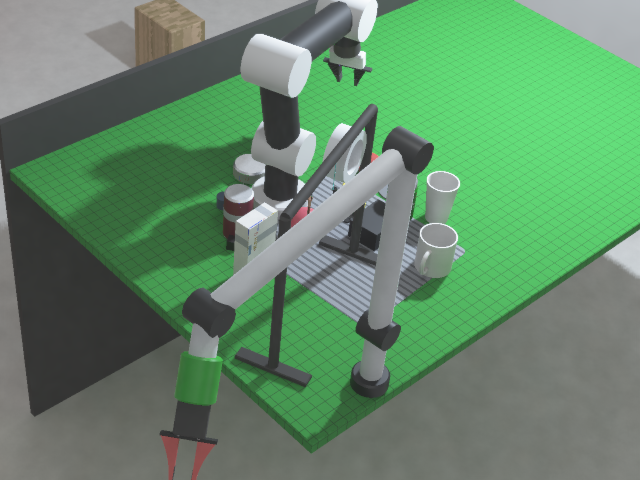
- What distance separates the box at (254, 234) from the camera, in cm?
= 243
- From the camera, how far is the cup at (440, 196), in cm?
= 266
- What's the depth of the mug at (435, 250) in this frame, in cm?
= 253
- Which has the larger distance to the camera, the point at (149, 209) or the point at (135, 321)?
= point at (135, 321)
- how about the point at (621, 84), is it farther than 700 cm from the camera
= No
